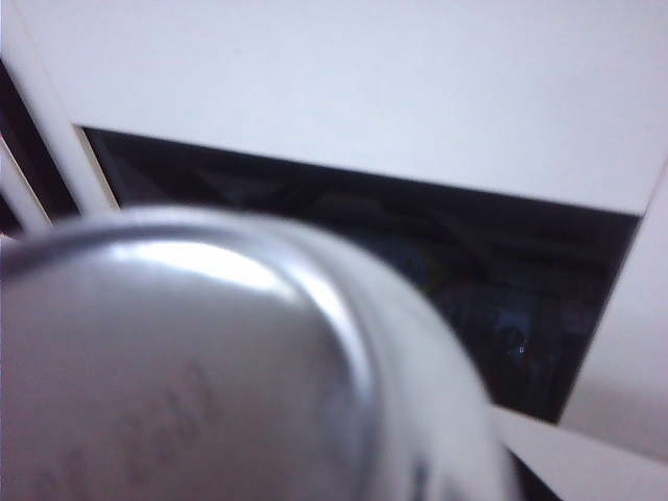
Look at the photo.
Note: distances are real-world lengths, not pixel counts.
What's the straight distance from point (169, 184) over to point (10, 132)? A rough figure will do. 4in
Would you say point (514, 355) lies more than 5.3in from where the camera is? Write 1 for yes and 0 for no. 1
how far away is point (26, 128) from the camera in this shot
A rough figure will do. 10in
How far off is point (169, 184) from whoever took this picture? A rough figure will do. 9in
Could you tell me how far apart point (551, 77) and point (514, 355) really are? A rough figure will do. 5in
Please compute the straight-line distance between point (154, 96) and point (330, 129). A rough figure will do. 3in
Is point (154, 96) nearer than 20in to the camera or not? Write 1 for yes and 0 for no. 1
Can you see whether point (330, 129) or point (10, 132) is farther from the camera? point (10, 132)
